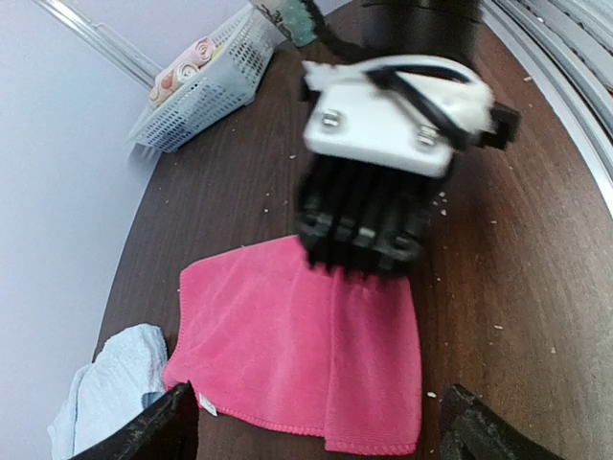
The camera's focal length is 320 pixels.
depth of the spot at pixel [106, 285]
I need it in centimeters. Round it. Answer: The distance from the camera to the spot at pixel [106, 285] is 53 cm.
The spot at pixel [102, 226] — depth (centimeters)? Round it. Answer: The estimated depth of the spot at pixel [102, 226] from the camera is 55 cm.
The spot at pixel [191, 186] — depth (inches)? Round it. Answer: The distance from the camera to the spot at pixel [191, 186] is 19 in.
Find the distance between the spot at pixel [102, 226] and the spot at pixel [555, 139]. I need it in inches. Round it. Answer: The direct distance between the spot at pixel [102, 226] and the spot at pixel [555, 139] works out to 28 in.
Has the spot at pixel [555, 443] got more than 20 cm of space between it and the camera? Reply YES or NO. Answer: NO
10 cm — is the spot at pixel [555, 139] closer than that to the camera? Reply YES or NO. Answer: NO
